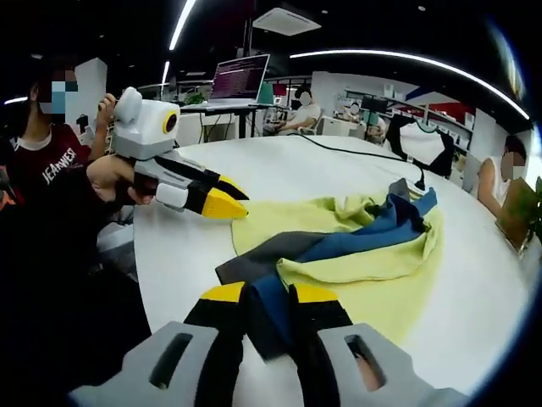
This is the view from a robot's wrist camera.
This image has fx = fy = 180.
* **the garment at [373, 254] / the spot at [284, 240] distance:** 0.090 meters
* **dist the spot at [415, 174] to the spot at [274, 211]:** 0.611 meters
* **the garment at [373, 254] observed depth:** 0.149 meters
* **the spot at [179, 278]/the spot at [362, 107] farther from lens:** the spot at [362, 107]
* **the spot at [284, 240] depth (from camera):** 0.159 meters
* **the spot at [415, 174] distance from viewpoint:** 0.492 meters
